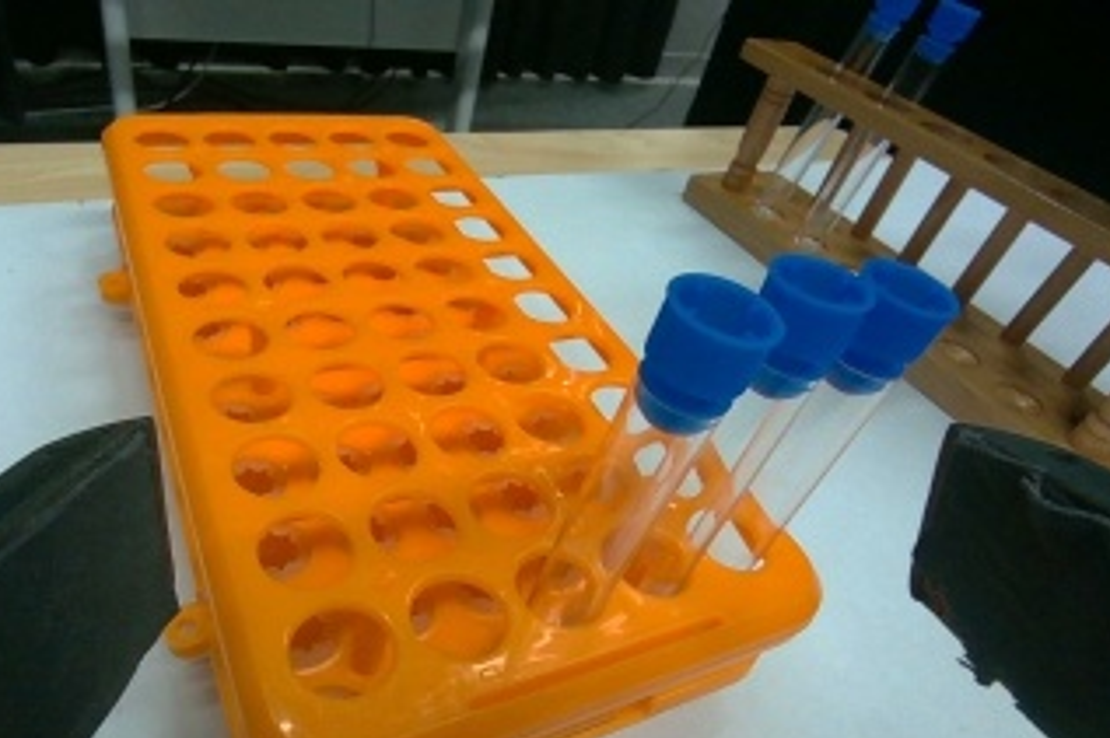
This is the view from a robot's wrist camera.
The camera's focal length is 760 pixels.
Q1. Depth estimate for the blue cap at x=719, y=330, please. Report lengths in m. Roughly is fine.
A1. 0.10 m

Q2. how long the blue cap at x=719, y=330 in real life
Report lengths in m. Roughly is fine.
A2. 0.02 m

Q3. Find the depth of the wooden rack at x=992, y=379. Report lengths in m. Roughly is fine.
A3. 0.31 m

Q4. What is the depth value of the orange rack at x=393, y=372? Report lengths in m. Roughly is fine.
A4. 0.19 m

